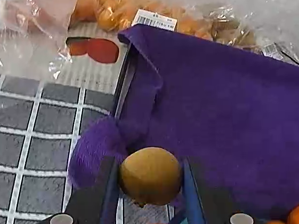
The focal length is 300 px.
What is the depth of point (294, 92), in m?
0.384
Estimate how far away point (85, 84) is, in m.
0.322
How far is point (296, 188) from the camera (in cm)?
22.5
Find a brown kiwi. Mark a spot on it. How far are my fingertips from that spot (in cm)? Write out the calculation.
Where the fingertips would meet: at (149, 167), depth ~ 13.1 cm
Brown kiwi: at (150, 175), depth ~ 11.1 cm
Ahead = object depth - fingertip depth = 11.1 - 13.1 = -2.0 cm
Right of the fingertips ~ 0.0 cm
Down from the fingertips ~ -0.2 cm
Total distance = sqrt(ahead**2 + right**2 + down**2) = sqrt((-2.0)**2 + 0.0**2 + (-0.2)**2) = 2.0 cm
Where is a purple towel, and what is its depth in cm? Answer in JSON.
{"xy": [257, 131], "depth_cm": 31.5}
